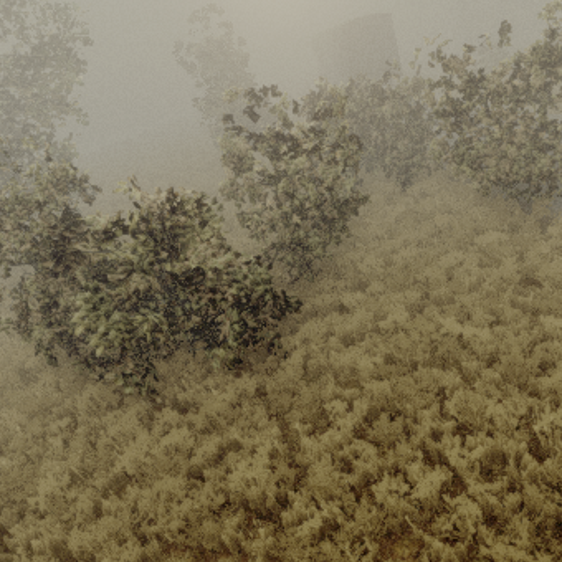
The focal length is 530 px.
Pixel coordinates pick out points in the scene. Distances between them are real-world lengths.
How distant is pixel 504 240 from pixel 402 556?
7784 mm

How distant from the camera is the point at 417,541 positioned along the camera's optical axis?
18.3 feet

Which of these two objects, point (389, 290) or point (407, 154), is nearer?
point (389, 290)

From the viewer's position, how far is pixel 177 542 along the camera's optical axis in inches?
262

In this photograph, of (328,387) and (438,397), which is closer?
(438,397)

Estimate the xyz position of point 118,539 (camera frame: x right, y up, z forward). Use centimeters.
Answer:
(-198, -326, 694)

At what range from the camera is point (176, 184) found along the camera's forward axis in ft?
89.8

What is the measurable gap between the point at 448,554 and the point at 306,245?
737 centimetres

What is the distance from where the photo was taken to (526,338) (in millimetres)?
7807

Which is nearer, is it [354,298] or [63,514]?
[63,514]

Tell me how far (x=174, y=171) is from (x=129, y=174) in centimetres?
588

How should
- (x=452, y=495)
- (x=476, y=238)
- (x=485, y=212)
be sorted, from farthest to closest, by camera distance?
(x=485, y=212)
(x=476, y=238)
(x=452, y=495)

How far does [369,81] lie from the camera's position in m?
22.0

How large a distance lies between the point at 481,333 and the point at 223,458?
4325 millimetres

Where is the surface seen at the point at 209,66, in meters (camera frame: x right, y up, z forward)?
(-3.53, 11.25, 29.47)

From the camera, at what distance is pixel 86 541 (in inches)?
264

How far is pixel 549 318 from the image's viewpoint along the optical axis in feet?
24.4

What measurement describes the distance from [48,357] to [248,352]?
3.51m

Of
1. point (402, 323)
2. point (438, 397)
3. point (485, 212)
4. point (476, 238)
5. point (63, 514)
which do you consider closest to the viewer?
point (438, 397)

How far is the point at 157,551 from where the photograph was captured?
662 cm

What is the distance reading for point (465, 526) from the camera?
5.34 meters

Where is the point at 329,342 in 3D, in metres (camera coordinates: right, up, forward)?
(0.91, -1.12, 9.39)
